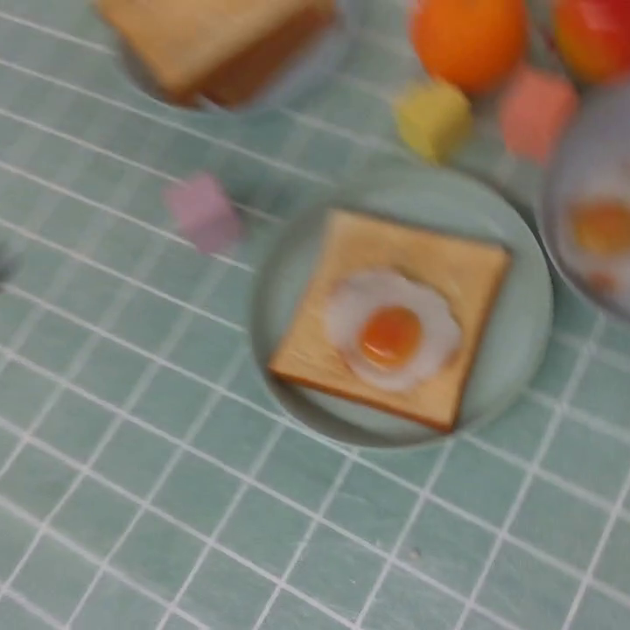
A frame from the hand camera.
Q: What's bigger in reality, the toast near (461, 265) or the fried egg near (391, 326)?
A) the fried egg
B) the toast
A: B)
Q: Which direction must the toast be moved, horizontally, to be centred in the photograph?
A) left
B) right
A: A)
